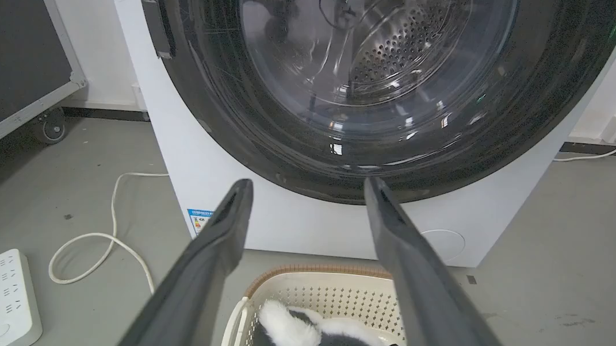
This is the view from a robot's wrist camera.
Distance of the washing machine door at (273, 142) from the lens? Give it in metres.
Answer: Somewhere near 0.383 m.
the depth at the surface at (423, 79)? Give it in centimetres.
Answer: I'd estimate 37.7 cm.
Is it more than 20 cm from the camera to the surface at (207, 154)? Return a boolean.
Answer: true
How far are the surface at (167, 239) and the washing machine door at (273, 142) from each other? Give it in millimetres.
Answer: About 431 mm.
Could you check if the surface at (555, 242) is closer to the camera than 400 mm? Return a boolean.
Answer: false
